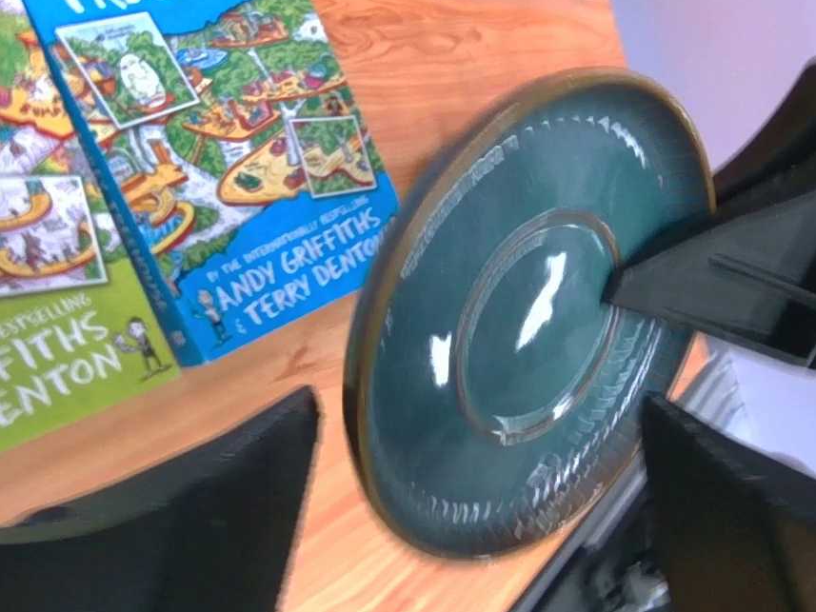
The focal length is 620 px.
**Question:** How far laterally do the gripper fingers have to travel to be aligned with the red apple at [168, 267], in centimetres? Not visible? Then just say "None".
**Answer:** None

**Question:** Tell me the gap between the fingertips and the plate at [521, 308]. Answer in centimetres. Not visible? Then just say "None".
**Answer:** 3.2 centimeters.

